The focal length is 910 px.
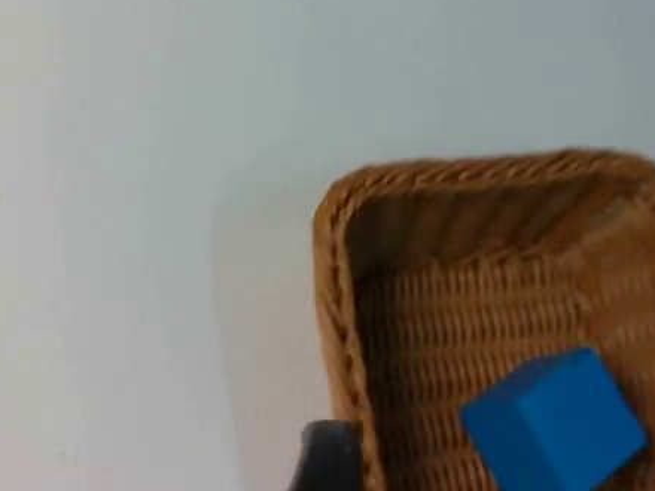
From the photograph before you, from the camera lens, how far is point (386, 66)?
49.4 cm

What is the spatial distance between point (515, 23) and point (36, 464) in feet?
1.157

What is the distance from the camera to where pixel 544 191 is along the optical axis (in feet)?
1.450

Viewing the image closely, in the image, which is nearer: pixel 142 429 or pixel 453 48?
pixel 142 429

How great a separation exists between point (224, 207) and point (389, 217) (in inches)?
3.19

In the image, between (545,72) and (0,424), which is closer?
(0,424)

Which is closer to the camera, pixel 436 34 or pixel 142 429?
pixel 142 429

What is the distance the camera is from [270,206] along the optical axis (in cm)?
45.0

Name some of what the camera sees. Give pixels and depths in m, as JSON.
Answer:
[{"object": "basket", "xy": [332, 235], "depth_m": 0.386}, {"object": "blue cube", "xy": [551, 426], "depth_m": 0.405}]

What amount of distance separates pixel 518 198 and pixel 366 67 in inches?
4.38

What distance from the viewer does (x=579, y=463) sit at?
0.405 meters

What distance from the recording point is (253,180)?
450 millimetres

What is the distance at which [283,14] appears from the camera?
0.477 metres

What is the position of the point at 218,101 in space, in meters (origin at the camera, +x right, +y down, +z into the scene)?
(-0.055, -0.072, 0.452)

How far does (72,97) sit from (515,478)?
0.272 metres

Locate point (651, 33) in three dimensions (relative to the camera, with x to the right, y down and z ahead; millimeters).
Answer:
(198, -130, 570)

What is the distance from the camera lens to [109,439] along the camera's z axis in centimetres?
39.7

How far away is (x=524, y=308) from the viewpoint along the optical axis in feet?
1.574
